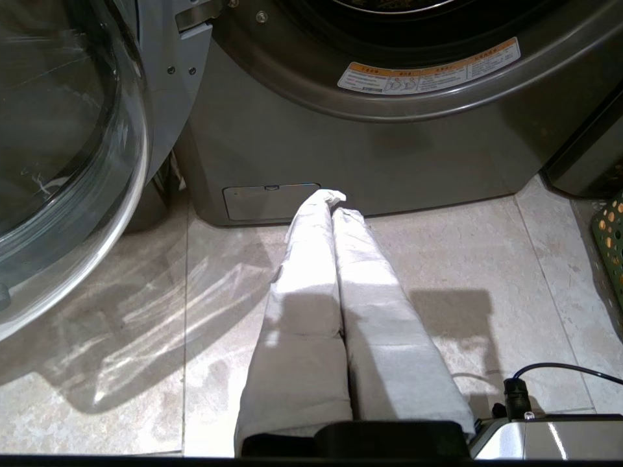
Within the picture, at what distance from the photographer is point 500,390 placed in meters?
0.68

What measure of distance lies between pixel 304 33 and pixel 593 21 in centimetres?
33.9

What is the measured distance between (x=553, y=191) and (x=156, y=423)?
0.83 m

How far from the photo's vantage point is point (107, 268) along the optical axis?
2.422 ft

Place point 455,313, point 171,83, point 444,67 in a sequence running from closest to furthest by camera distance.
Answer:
point 171,83
point 444,67
point 455,313

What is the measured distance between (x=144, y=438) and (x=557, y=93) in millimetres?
762

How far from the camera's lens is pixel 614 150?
0.72 meters

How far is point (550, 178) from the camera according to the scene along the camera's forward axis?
0.83 metres

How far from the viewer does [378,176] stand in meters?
0.67

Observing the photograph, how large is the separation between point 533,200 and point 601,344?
282mm

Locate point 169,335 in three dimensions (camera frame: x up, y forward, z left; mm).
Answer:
(-171, 691, 237)

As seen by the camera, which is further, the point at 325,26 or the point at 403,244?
the point at 403,244

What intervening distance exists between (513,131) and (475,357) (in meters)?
0.36

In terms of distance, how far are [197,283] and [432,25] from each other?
1.748ft

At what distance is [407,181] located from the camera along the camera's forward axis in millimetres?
692

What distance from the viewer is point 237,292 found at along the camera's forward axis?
729 millimetres

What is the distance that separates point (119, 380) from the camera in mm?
653

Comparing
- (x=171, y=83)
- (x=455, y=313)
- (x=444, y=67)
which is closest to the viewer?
(x=171, y=83)

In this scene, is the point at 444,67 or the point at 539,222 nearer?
the point at 444,67

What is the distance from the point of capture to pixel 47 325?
0.69 m

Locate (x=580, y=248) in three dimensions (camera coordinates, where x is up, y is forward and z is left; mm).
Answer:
(-29, 798, -497)

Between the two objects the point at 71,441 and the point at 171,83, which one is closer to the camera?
the point at 171,83

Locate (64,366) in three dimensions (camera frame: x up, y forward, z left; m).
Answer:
(-0.216, 0.660, 0.402)
